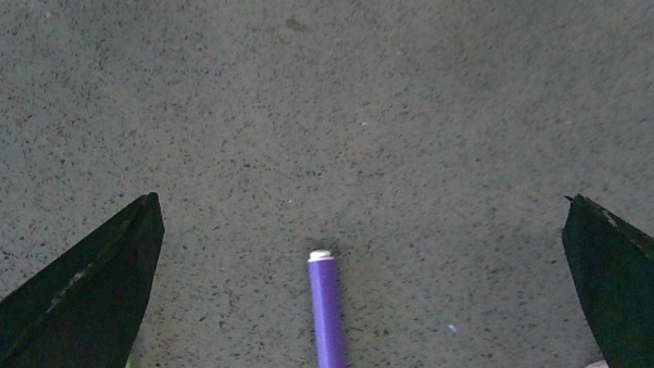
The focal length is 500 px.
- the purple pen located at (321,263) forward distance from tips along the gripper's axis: 13.2 cm
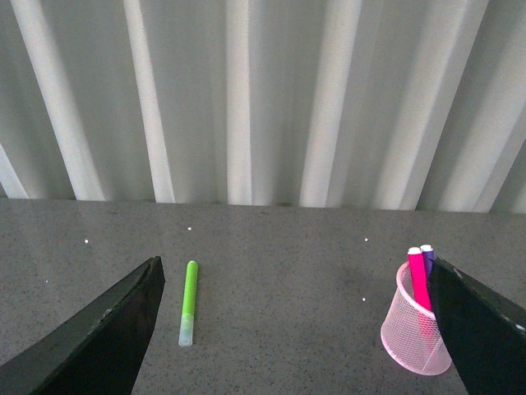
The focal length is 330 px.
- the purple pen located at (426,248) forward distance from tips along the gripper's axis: 20.9 cm
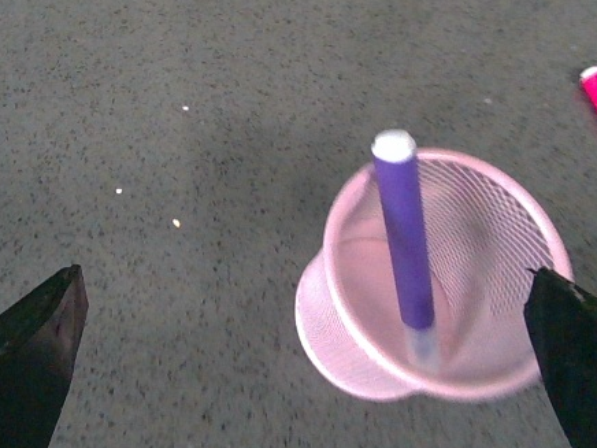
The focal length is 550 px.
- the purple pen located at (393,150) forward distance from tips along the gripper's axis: 8.8 cm
